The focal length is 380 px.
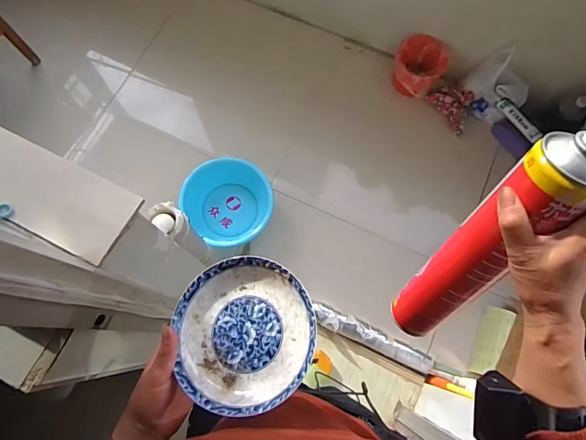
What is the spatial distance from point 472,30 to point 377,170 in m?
0.852

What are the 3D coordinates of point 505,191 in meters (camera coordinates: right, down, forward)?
(0.176, -0.023, 0.321)

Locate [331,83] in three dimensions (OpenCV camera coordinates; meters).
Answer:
(0.226, -0.798, 2.260)

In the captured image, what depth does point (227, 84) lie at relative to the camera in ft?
7.389

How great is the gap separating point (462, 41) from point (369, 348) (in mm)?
1529

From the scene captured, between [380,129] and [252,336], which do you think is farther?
[380,129]

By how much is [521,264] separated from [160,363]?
0.340 metres

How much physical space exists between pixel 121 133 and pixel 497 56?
6.442 ft

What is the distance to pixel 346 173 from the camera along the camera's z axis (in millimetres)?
2440

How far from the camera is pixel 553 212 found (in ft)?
1.003

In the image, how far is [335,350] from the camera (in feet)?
4.402

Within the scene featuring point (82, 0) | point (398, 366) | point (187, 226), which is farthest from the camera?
point (82, 0)

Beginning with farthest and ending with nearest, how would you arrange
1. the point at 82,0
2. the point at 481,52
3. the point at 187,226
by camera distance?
the point at 82,0, the point at 481,52, the point at 187,226

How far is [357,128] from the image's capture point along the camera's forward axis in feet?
7.557

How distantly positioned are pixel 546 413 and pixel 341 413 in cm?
20.4

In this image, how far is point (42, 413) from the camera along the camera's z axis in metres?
1.121

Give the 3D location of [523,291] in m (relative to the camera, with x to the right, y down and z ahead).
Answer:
(0.196, 0.061, 0.328)

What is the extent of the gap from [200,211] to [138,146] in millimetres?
1137

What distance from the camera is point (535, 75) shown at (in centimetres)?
174.8

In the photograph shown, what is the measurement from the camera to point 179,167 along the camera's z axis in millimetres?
2513

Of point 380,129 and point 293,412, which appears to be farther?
point 380,129

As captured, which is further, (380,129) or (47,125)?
(380,129)

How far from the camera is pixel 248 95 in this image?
2314 mm
